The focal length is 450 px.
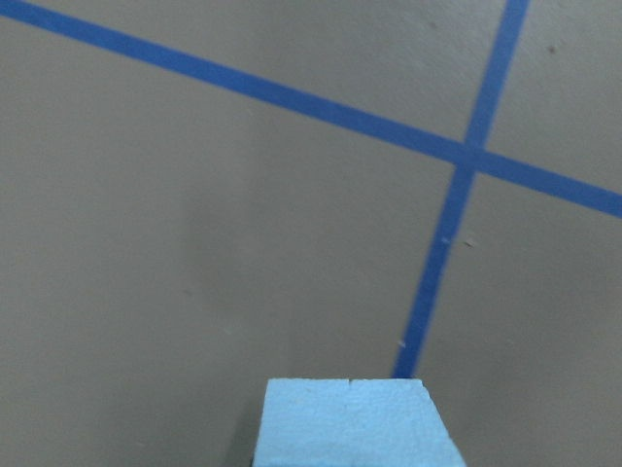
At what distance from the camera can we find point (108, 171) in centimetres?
21.2

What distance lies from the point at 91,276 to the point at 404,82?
0.173 meters

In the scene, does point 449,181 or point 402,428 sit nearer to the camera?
point 402,428

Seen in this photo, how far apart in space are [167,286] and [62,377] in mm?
69

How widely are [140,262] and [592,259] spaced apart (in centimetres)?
20.7

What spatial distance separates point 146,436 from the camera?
21.6 cm

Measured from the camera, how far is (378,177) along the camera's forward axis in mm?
205

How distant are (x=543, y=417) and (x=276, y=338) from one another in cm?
12.7

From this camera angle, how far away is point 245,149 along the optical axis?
8.18 inches

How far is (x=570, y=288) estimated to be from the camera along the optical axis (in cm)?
20.1

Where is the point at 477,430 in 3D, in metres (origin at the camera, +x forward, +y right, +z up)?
(0.205, 0.076, -0.091)

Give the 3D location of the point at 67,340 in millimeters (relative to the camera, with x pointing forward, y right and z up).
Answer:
(216, -117, -52)

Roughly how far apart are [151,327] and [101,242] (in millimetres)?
47

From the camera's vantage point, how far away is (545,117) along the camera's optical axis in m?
0.200

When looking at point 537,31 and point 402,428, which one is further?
point 537,31

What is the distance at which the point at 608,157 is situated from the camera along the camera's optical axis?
7.80 inches

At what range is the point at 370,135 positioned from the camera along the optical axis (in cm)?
20.4

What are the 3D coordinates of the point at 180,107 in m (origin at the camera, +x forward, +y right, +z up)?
(0.209, -0.061, 0.058)

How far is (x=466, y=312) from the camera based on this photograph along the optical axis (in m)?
0.204

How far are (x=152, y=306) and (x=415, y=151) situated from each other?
143 millimetres
